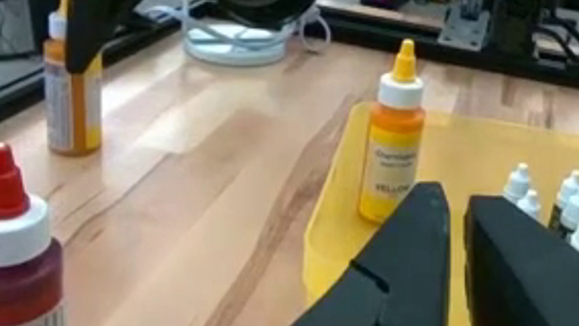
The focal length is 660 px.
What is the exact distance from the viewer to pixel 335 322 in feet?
0.206

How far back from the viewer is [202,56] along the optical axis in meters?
0.627

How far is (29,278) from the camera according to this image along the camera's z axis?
0.263 metres

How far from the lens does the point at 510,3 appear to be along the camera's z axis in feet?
2.210

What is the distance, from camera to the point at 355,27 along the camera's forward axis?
2.396 feet
